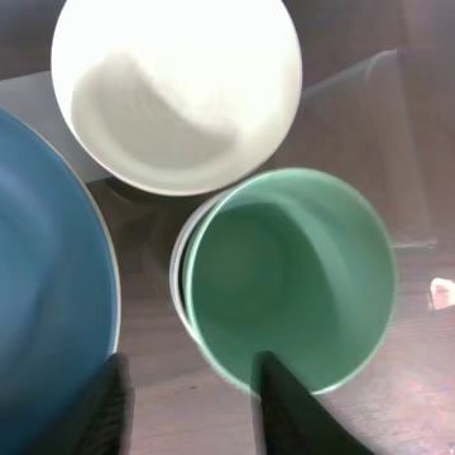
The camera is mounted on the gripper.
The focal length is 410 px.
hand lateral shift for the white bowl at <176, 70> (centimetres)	1.1 left
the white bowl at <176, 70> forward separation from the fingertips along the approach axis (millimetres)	179
